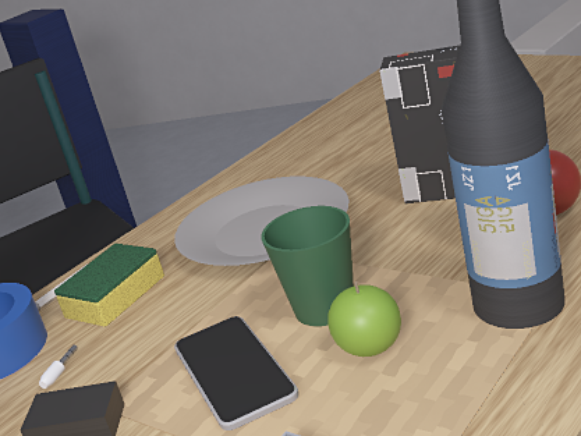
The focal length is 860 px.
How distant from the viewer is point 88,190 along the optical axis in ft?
7.347

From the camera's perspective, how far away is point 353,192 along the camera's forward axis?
1011mm

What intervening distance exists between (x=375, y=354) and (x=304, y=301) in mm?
88

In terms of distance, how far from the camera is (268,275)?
88.4 cm

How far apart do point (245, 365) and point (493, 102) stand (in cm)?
30.1

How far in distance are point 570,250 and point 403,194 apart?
205mm

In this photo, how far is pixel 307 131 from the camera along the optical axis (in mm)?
1214

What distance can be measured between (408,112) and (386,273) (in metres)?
0.180

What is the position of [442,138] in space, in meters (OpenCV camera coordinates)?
(0.159, -0.084, 0.911)

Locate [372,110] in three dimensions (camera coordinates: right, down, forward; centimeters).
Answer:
(11.7, -15.3, 122.9)

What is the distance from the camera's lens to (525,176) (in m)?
0.657

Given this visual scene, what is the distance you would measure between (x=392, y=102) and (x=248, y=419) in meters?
0.380

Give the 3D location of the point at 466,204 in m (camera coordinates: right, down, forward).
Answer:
(0.138, -0.011, 0.687)

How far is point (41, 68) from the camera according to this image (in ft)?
6.747

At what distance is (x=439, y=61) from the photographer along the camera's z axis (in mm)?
871

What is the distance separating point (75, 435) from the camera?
70.2cm

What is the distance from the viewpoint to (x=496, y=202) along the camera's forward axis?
667 millimetres
